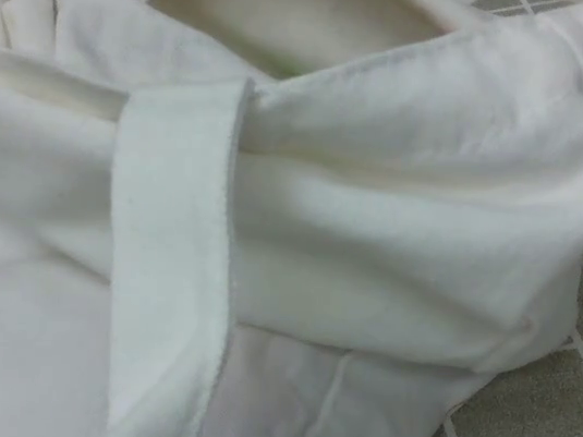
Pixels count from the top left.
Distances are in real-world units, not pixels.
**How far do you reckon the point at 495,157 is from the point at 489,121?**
0.008m.

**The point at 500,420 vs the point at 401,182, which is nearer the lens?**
The point at 401,182.

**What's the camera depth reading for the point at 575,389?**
0.310m.

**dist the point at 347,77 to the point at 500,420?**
0.143m.

